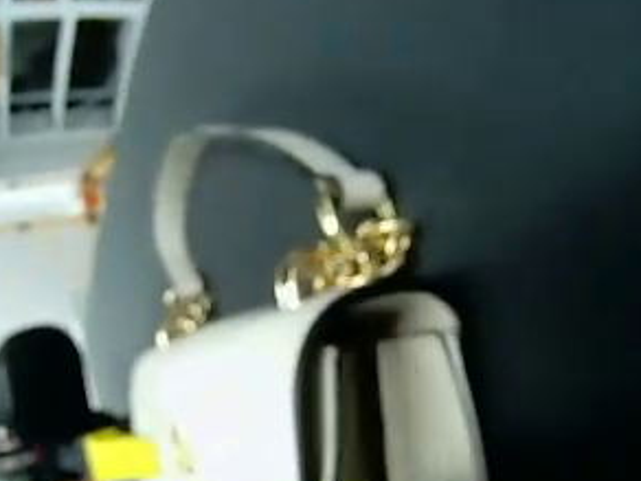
For this image, determine the depth of pixel <580, 389>. 8.2 centimetres
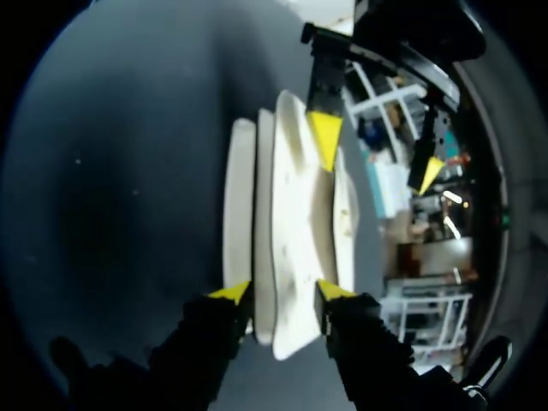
For this image, determine the depth of pixel <199, 78>. 13.4 centimetres
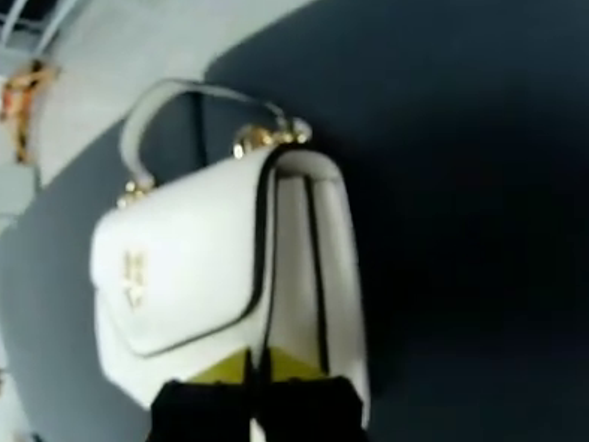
For this image, determine the depth of pixel <473, 115>. 14.2 centimetres
